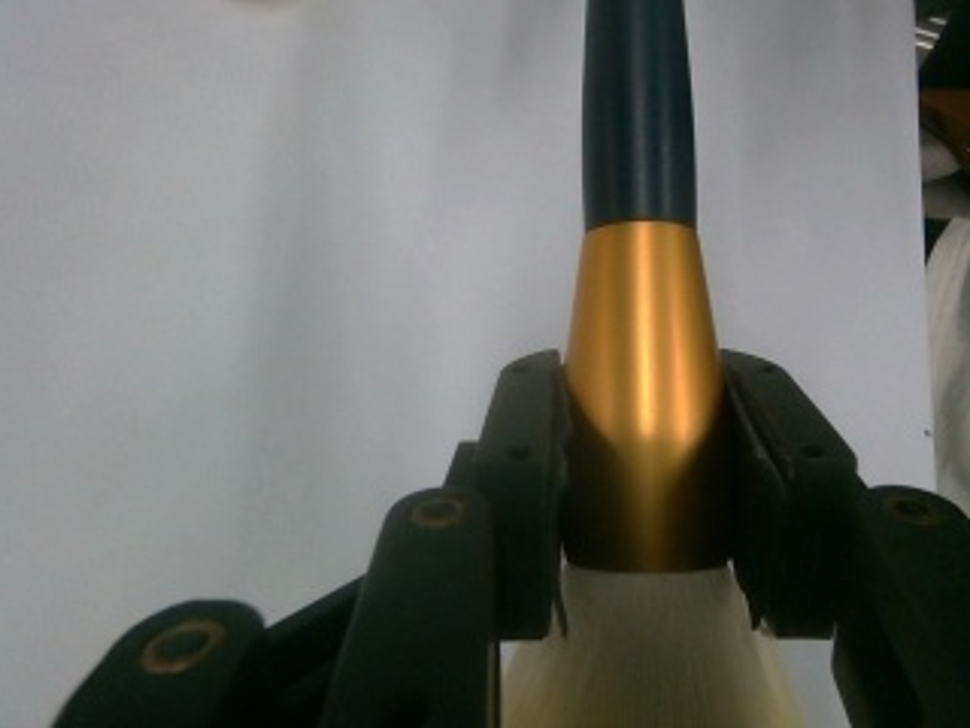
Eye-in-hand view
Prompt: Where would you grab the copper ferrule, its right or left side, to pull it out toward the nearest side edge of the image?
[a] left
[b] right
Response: b

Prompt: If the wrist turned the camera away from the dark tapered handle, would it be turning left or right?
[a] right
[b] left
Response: b

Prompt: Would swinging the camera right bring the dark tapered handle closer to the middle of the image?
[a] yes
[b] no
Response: a

